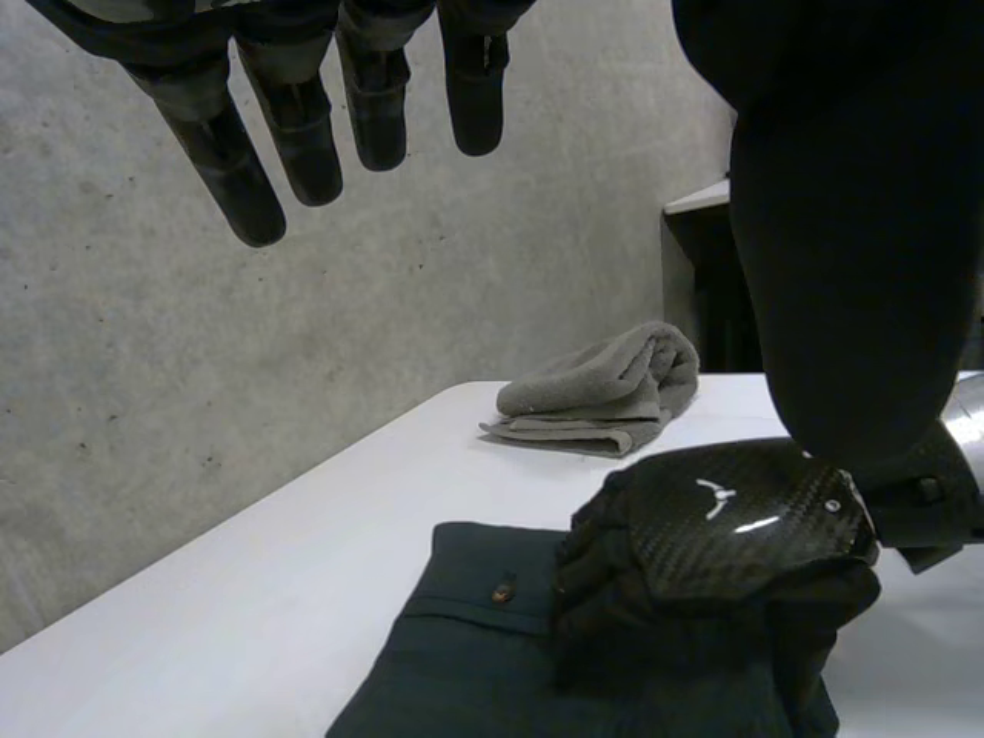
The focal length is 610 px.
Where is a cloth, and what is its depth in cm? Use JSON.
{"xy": [609, 395], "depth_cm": 65.1}
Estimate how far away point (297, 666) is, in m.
0.433
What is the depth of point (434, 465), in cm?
72.6
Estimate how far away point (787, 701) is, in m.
0.265
